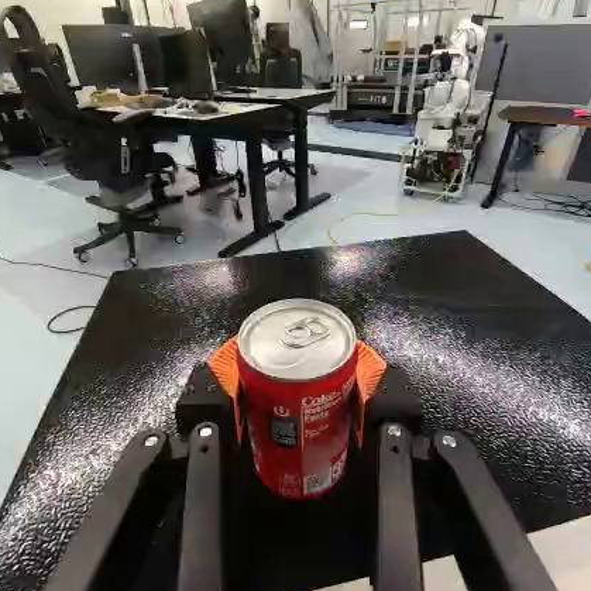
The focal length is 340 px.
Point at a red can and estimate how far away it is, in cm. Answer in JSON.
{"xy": [295, 342], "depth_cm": 15.5}
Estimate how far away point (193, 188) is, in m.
3.095
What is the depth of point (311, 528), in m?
0.188
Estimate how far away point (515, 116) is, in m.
2.325
